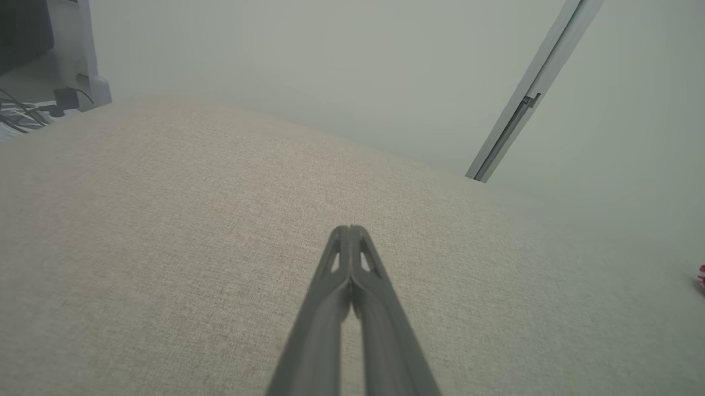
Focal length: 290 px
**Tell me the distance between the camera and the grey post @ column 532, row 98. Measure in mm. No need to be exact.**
Approximately 688 millimeters

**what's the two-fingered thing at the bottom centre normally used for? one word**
gripping

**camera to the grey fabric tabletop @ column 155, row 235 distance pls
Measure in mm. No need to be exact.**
Approximately 207 millimeters

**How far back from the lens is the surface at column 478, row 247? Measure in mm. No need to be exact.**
Approximately 298 millimeters

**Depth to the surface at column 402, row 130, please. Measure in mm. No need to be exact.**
Approximately 736 millimeters

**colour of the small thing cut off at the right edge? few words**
pinkish red

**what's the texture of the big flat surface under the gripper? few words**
fine, speckled grain

